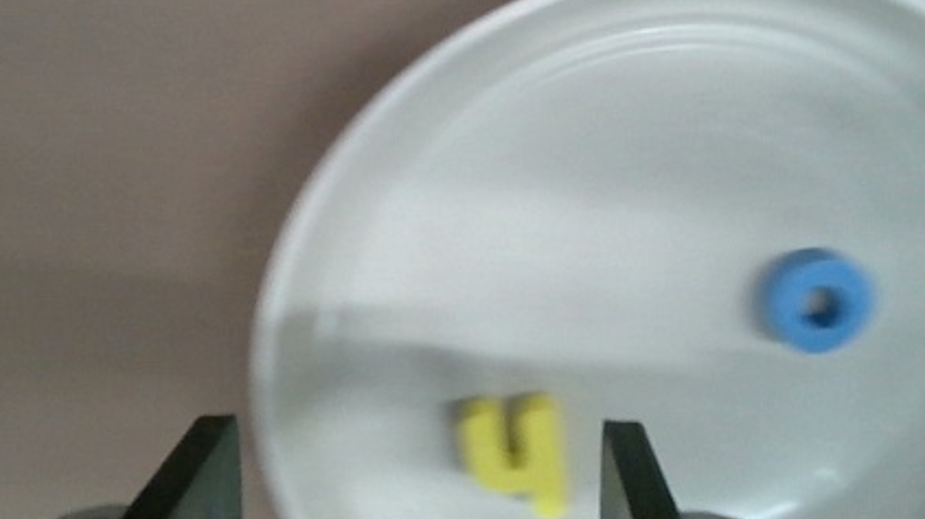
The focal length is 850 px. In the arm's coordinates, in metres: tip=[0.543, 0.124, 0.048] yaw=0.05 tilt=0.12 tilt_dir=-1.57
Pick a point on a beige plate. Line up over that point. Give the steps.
Beige plate: at (695, 169)
Going straight down, the gripper lands at: (436, 346)
Offset right in the picture ≈ 0.062 m
Offset up in the picture ≈ 0.045 m
Picture right, in the arm's axes = (cos(yaw), sin(yaw)) = (cos(0.05), sin(0.05)) = (0.999, 0.050)
Picture up, in the arm's axes = (-sin(yaw), cos(yaw)) = (-0.050, 0.999)
Move = offset right × picture right + offset up × picture up = 0.062 × (0.999, 0.050) + 0.045 × (-0.050, 0.999) = (0.060, 0.048) m
New position = tip + move = (0.543, 0.124) + (0.060, 0.048) = (0.603, 0.172) m
Distance to move = √(0.060² + 0.048²) = 0.077 m
Lined up already (within 0.02 m)? 0.077 ≥ 0.02, so no
